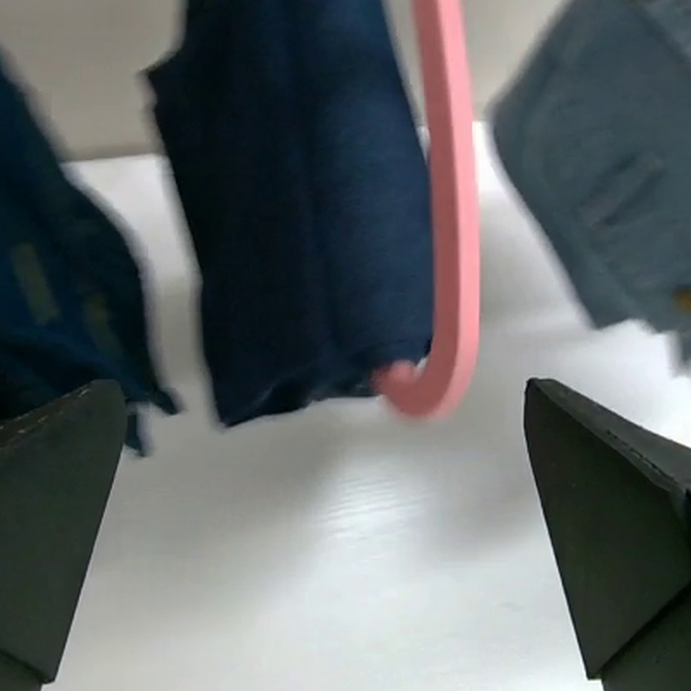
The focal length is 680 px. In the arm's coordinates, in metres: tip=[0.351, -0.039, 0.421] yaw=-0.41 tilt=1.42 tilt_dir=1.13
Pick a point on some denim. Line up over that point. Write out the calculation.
Denim: at (281, 105)
Spot straight below the gripper: (256, 616)
Gap right in the image ≈ -0.010 m, after correcting for the viewing angle (in raw pixels, the point is right of the landing spot)
Gap up in the image ≈ 0.164 m
Image right, in the arm's axes = (cos(yaw), sin(yaw)) = (cos(-0.41), sin(-0.41)) = (0.917, -0.399)
Image up, in the arm's axes = (-sin(yaw), cos(yaw)) = (0.399, 0.917)
Move = gap right · image right + gap up · image up = -0.010 · (0.917, -0.399) + 0.164 · (0.399, 0.917) = (0.056, 0.154) m
Goal = tip + move = (0.351, -0.039) + (0.056, 0.154) = (0.407, 0.115) m
Length of the move = √(0.056² + 0.154²) = 0.164 m
Lined up already (within 0.02 m)? 0.164 ≥ 0.02, so no
